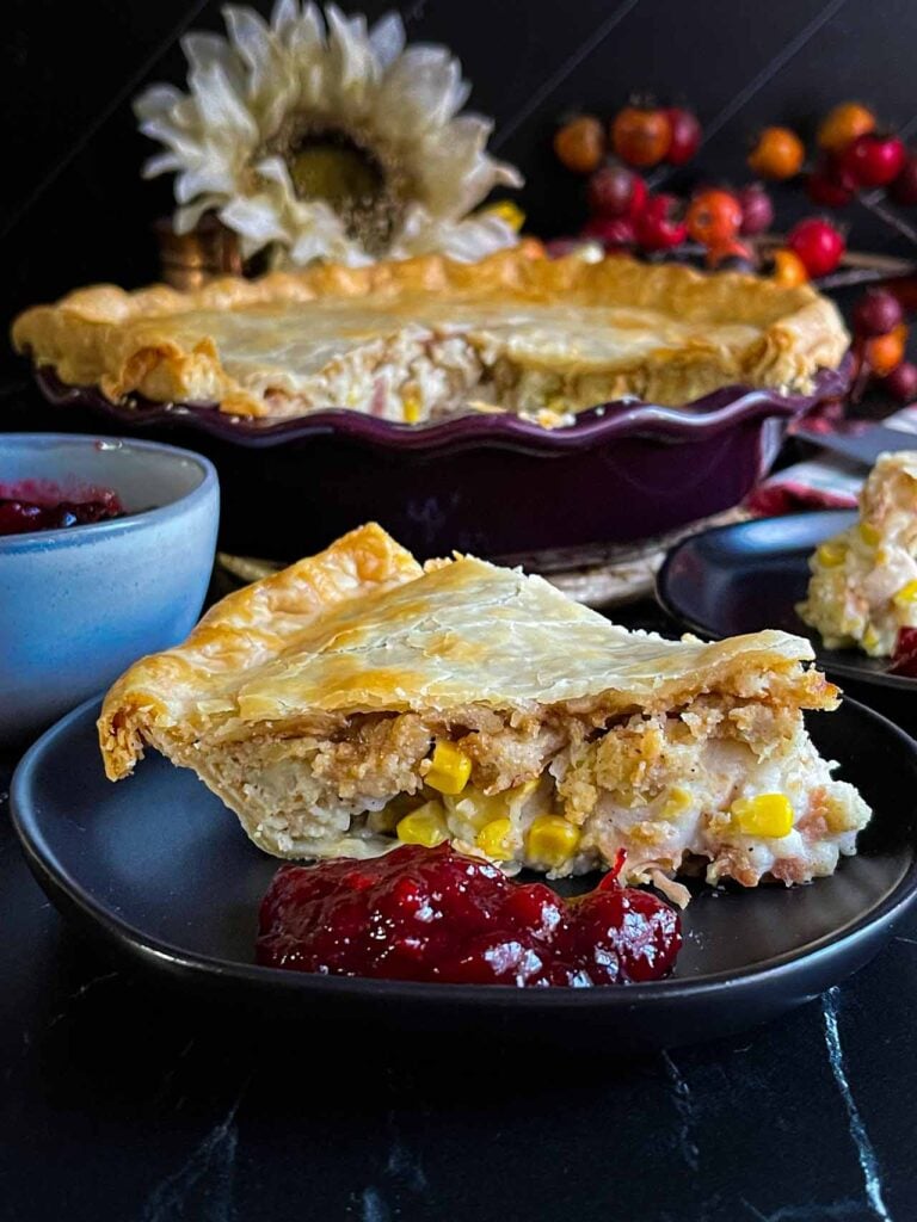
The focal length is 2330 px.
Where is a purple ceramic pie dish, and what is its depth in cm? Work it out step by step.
Pixel: (471, 470)
Opposite edges: (73, 427), (844, 392)
Apparent span = √((844 − 73)² + (427 − 392)²) = 772 px
Real span ≈ 21.4 cm
Depth = focal length × real span ÷ apparent span = 2330 × 21.4 ÷ 772 = 64.6 cm
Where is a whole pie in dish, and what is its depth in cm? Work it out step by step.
Pixel: (442, 337)
Opposite edges: (19, 343), (845, 337)
Apparent span = √((845 − 19)² + (343 − 337)²) = 826 px
Real span ≈ 27.9 cm
Depth = focal length × real span ÷ apparent span = 2330 × 27.9 ÷ 826 = 78.7 cm
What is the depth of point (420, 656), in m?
0.512
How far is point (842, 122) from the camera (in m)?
1.129
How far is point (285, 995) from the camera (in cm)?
42.0
